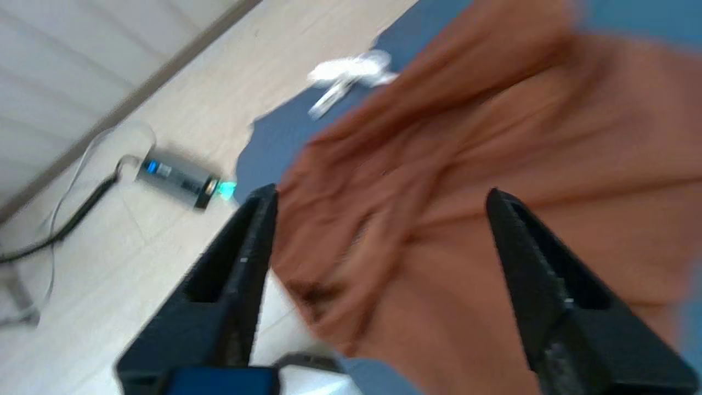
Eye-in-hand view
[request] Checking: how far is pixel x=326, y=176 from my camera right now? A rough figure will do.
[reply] Approximately 29 cm
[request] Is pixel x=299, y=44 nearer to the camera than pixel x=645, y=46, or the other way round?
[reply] Pixel x=645, y=46
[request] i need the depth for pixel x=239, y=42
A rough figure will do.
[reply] Approximately 117 cm
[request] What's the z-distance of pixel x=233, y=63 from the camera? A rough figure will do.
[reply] Approximately 115 cm
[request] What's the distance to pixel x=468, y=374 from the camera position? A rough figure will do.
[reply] Approximately 25 cm
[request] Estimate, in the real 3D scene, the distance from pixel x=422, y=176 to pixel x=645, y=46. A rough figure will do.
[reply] Approximately 19 cm
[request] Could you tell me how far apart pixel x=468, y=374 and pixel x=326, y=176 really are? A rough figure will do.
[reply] Approximately 18 cm
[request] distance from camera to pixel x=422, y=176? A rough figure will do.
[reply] Approximately 28 cm
